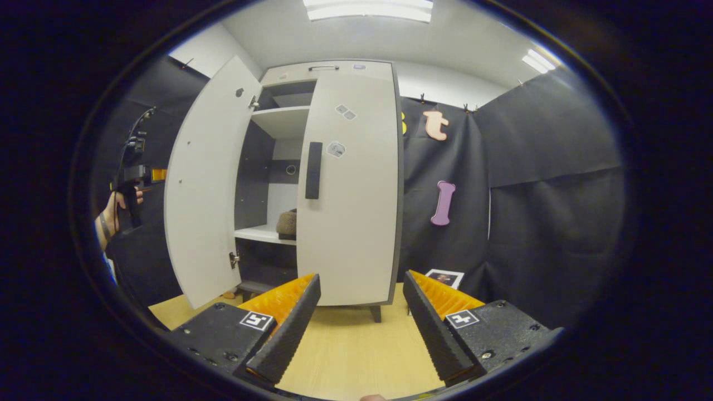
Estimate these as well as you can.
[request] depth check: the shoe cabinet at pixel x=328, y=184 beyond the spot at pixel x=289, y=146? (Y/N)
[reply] N.
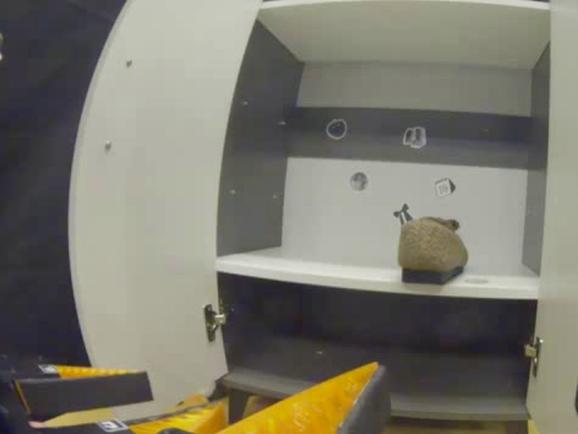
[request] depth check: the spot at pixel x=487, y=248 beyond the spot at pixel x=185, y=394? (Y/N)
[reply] Y.
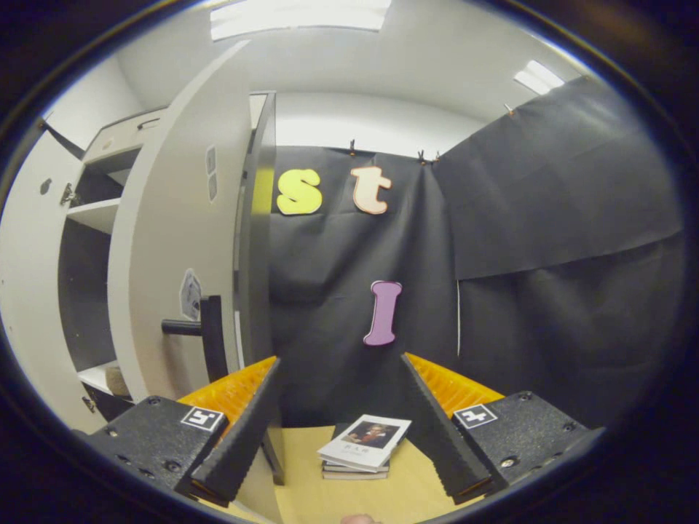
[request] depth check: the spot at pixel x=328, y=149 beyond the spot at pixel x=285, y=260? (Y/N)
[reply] Y.
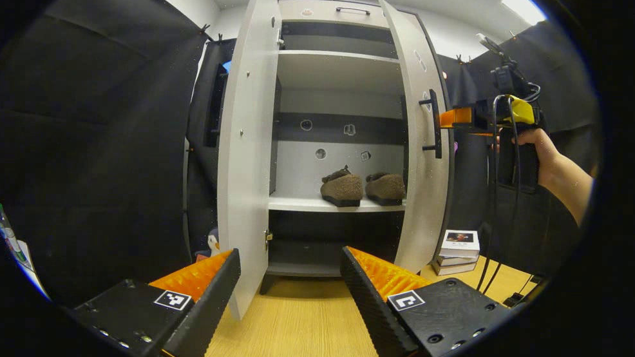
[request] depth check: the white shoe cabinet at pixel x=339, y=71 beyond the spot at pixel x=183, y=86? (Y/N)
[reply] N.
